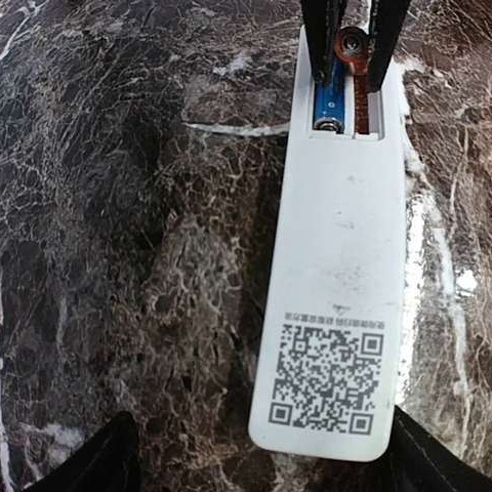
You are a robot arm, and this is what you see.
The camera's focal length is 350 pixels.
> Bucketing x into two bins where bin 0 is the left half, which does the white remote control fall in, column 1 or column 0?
column 1
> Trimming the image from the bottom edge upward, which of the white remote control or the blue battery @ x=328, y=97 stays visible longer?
the blue battery
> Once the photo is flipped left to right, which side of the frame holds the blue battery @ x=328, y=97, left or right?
left
